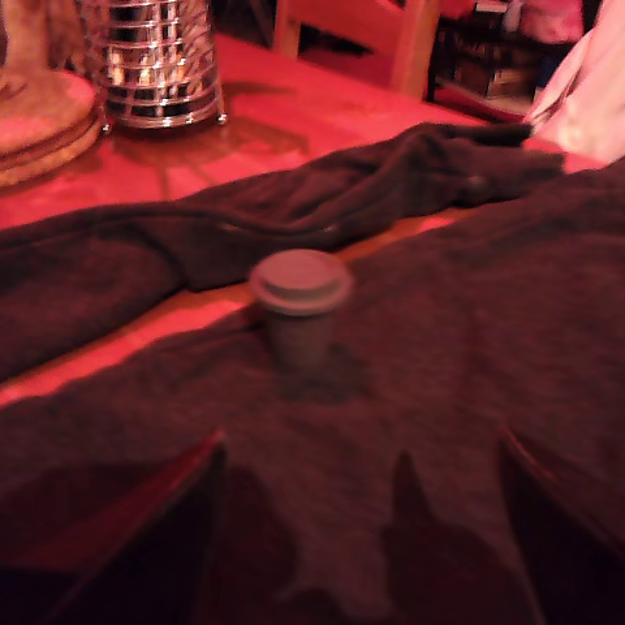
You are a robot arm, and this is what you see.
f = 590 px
Input: The cup at pixel (301, 287) — how wide is it in reality?
Output: Around 1.3in, I'd say.
